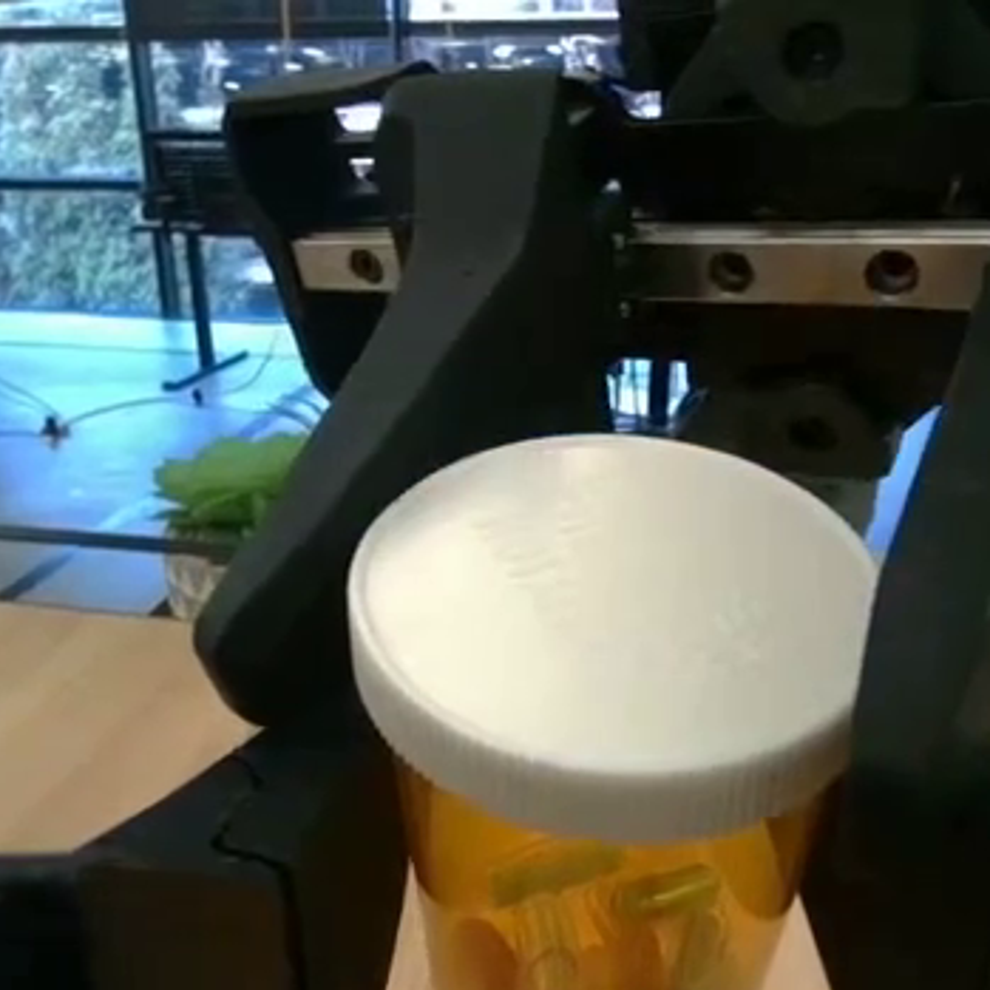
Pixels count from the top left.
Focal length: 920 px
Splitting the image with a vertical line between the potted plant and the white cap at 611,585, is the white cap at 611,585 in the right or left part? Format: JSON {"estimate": "right"}
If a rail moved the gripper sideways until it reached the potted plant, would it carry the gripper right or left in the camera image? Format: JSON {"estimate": "left"}
